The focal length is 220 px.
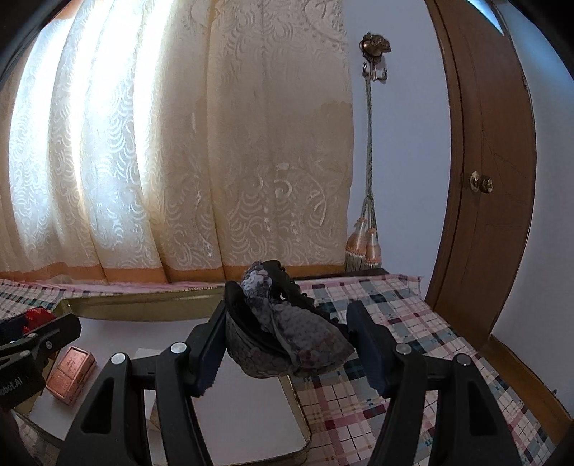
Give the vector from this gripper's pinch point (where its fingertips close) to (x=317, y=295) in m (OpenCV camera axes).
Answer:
(0.040, 0.035, 0.190)

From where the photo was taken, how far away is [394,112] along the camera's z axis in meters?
0.347

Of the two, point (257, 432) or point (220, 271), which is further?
point (220, 271)

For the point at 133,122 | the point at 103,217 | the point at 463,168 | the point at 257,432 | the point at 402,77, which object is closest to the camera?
the point at 257,432

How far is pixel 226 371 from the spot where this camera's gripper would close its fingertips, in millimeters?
113

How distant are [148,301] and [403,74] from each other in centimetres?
61.4

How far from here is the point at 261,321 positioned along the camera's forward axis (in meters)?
0.095

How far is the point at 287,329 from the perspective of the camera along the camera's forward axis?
9.1 centimetres

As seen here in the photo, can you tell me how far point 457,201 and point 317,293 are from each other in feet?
1.557

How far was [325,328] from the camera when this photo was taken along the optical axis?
92 mm

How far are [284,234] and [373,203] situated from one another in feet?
0.629

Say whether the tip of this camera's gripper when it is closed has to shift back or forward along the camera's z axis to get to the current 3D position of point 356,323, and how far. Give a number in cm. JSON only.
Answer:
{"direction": "back", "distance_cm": 3.4}

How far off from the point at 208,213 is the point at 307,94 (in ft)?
0.715

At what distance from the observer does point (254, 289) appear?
105mm

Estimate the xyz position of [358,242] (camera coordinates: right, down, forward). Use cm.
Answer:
(12.9, -0.8, 40.4)

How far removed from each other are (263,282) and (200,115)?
0.257 meters

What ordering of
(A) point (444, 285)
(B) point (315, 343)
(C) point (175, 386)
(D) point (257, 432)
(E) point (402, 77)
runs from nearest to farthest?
(C) point (175, 386) → (B) point (315, 343) → (D) point (257, 432) → (E) point (402, 77) → (A) point (444, 285)

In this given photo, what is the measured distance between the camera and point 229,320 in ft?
0.307

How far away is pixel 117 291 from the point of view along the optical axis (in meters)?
0.287

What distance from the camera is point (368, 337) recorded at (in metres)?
0.082

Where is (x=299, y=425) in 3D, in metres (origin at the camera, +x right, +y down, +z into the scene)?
(0.007, 0.131, 0.122)

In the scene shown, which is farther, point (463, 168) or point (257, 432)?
point (463, 168)

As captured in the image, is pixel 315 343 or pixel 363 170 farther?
pixel 363 170

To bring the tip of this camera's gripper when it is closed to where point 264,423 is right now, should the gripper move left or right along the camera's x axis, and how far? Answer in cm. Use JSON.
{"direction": "left", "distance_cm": 2.0}

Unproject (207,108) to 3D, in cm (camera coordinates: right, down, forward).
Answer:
(-10.8, -18.4, 23.6)

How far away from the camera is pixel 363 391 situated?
16.4 centimetres

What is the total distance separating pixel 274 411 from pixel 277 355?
3.89 inches
